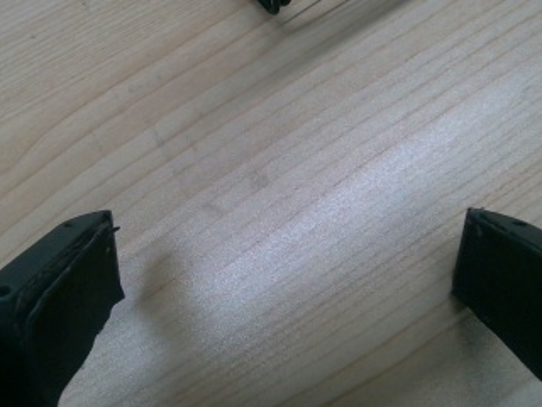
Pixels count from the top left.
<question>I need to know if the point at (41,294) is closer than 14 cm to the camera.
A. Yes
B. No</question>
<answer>A</answer>
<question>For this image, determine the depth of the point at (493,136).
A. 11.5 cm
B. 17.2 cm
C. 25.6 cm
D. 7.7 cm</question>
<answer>A</answer>
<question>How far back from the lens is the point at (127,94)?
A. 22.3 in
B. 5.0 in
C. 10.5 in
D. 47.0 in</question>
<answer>B</answer>
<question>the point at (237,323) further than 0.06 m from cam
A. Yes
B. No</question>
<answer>A</answer>
